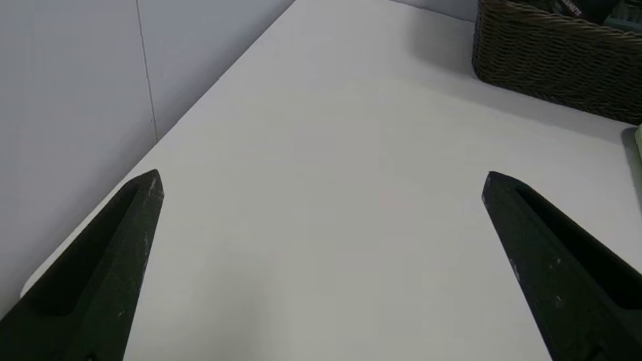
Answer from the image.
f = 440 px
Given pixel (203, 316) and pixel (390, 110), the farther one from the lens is pixel (390, 110).
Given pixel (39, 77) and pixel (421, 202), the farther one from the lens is pixel (421, 202).
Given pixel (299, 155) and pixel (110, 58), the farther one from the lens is pixel (299, 155).
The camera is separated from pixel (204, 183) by 342 millimetres.
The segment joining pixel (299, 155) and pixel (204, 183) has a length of 87 millimetres.
